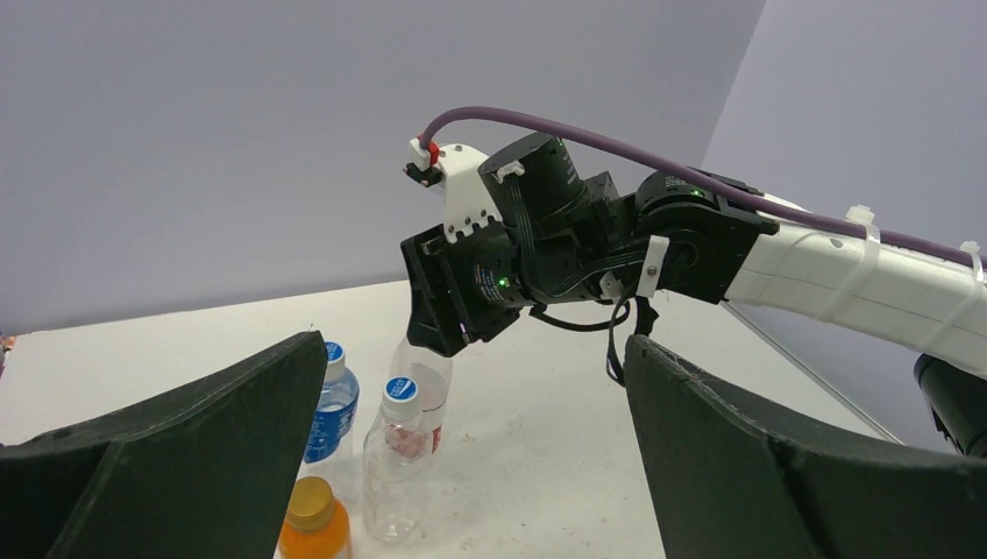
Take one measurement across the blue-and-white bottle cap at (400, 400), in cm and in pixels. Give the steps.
Actual size ~ 3.5 cm
Edge pixels: (398, 376), (402, 419)
Size in pixels = sqrt((402 - 398)**2 + (419 - 376)**2) = 43 px
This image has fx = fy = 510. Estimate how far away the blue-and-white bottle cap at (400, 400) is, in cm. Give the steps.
Distance = focal length * actual size / size in pixels = 510 * 3.5 / 43 = 41.5 cm
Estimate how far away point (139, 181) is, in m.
0.62
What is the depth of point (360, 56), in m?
0.64
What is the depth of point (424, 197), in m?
0.81
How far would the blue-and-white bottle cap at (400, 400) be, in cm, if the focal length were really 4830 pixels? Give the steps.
Distance = focal length * actual size / size in pixels = 4830 * 3.5 / 43 = 393.1 cm
